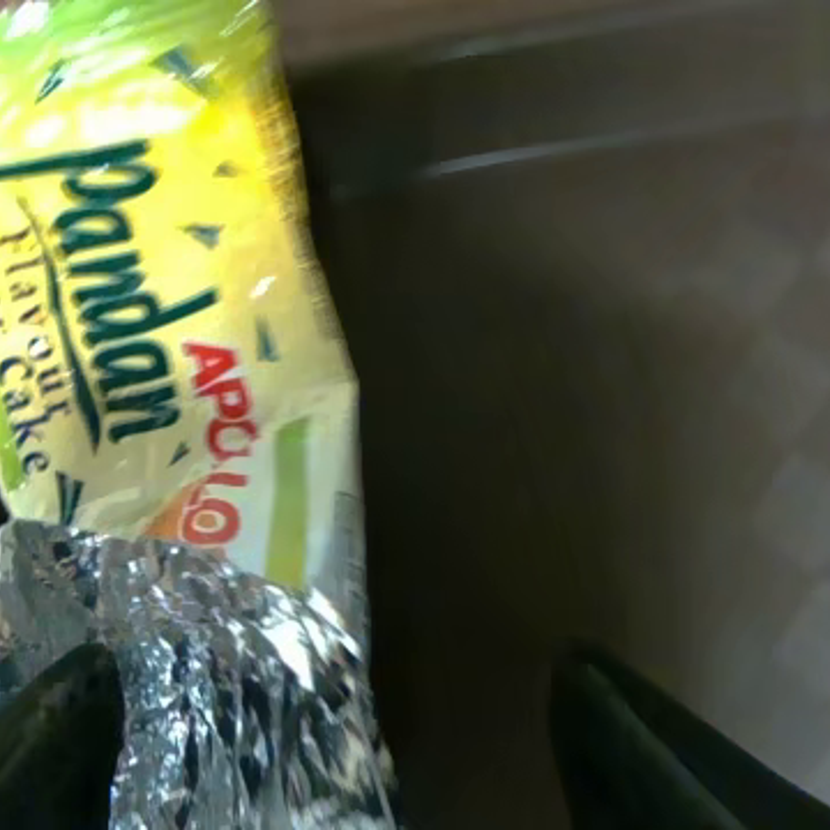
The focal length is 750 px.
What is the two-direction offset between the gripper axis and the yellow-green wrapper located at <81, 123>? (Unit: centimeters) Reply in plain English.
The sideways and vertical offset from the gripper's axis to the yellow-green wrapper located at <81, 123> is 3 cm left and 6 cm up.
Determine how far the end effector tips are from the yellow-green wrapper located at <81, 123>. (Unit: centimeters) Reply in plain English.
From the end effector fingertips to the yellow-green wrapper located at <81, 123> it is 8 cm.
